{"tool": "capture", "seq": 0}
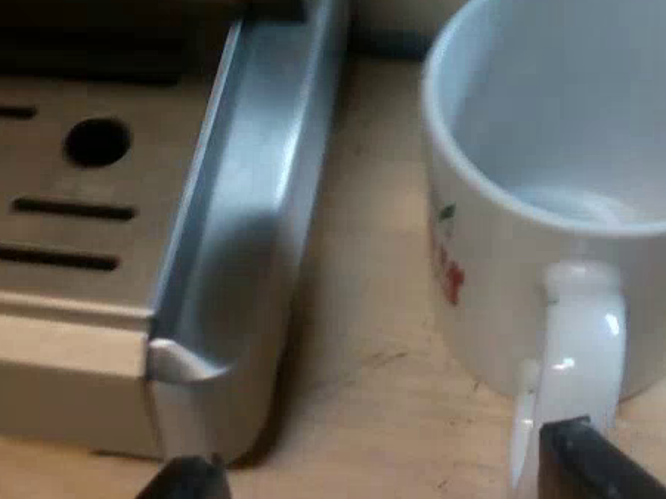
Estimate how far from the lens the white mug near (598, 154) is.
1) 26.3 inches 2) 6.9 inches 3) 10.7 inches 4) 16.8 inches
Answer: 3)
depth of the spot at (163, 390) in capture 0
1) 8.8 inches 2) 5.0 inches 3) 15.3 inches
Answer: 1)
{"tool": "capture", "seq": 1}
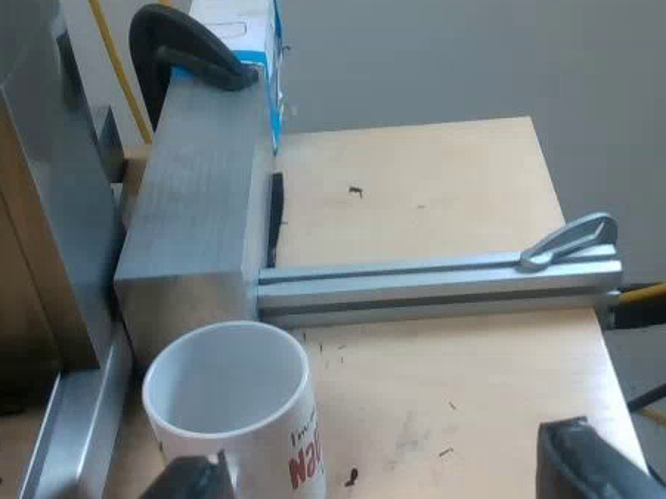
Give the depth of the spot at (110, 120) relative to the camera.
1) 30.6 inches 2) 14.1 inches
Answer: 1)
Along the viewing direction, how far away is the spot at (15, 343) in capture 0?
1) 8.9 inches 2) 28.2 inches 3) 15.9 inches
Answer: 1)
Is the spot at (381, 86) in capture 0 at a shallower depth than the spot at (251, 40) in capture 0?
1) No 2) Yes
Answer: 1)
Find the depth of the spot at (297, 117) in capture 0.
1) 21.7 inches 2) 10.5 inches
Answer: 2)
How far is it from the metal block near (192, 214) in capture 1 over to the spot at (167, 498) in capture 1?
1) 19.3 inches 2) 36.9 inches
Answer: 1)
